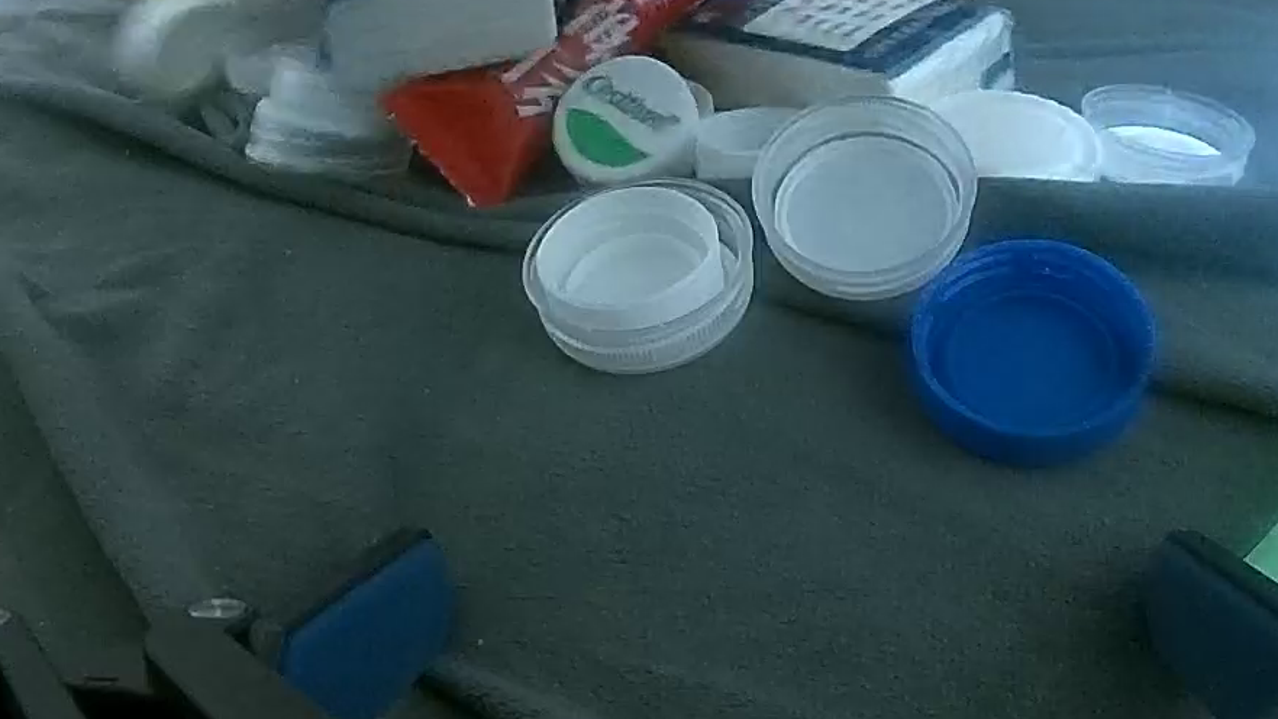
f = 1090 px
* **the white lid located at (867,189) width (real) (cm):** 3.9
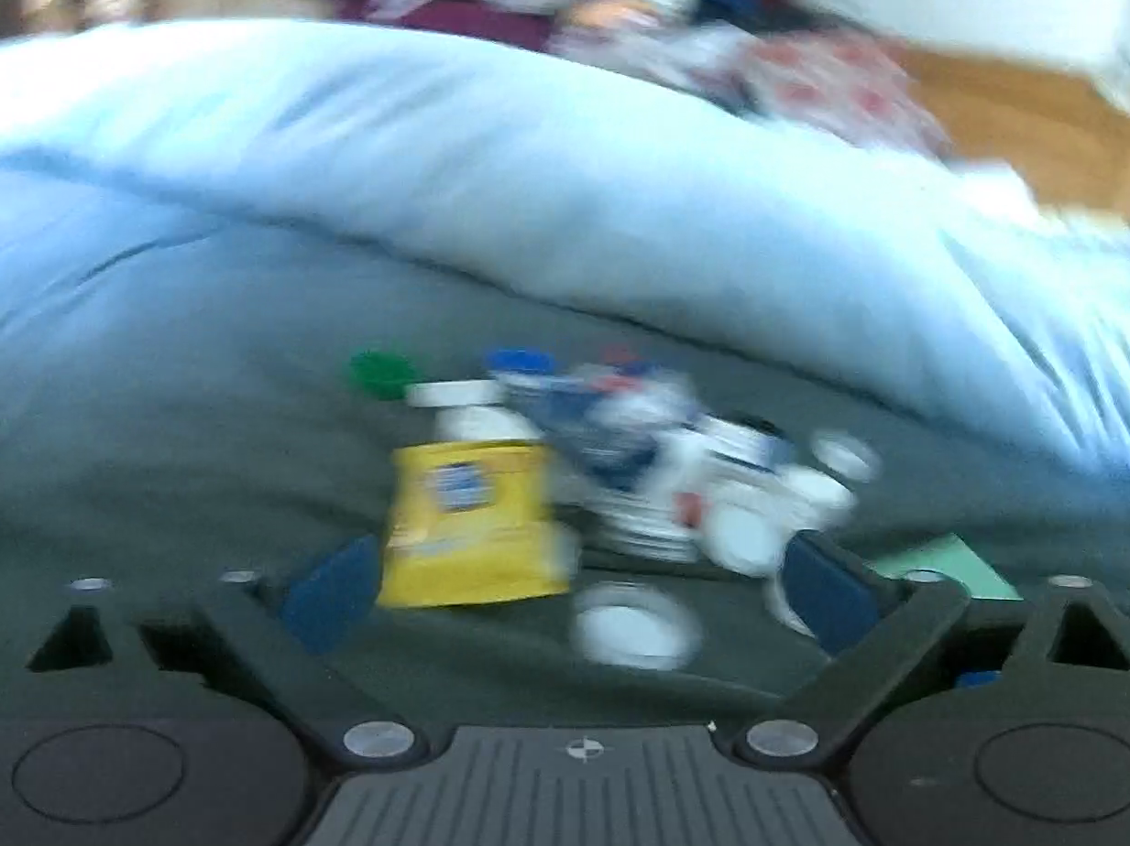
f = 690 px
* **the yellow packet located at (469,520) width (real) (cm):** 6.0
